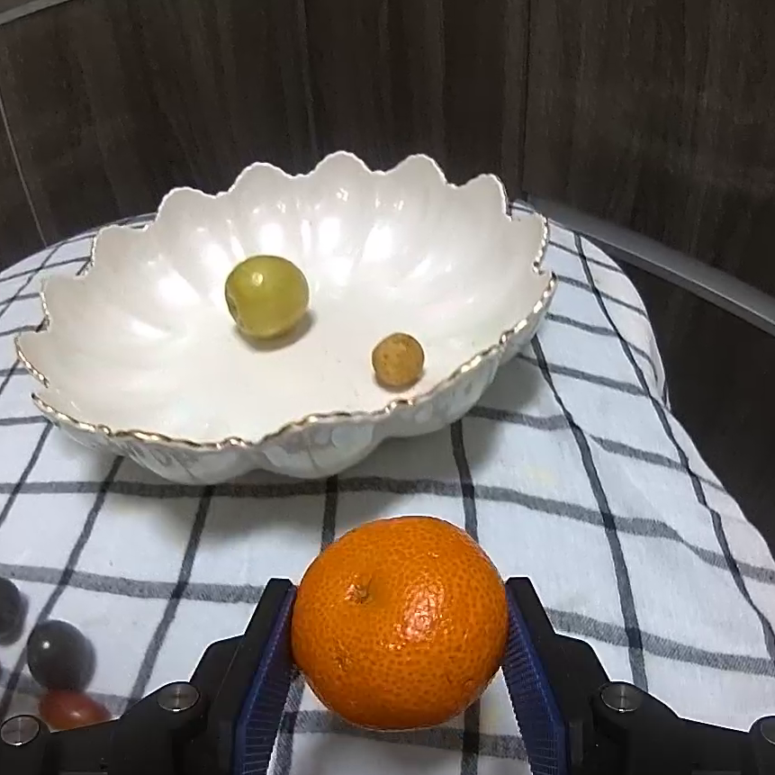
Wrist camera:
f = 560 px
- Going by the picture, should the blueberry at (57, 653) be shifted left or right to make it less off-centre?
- right
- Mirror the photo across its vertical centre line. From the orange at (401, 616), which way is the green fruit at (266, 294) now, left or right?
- right
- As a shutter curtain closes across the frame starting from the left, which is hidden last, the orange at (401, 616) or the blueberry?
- the orange
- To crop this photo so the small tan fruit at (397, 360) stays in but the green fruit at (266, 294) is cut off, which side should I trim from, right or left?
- left
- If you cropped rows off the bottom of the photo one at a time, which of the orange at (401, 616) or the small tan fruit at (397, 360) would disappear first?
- the orange
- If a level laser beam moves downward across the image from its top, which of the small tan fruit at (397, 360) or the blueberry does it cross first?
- the small tan fruit
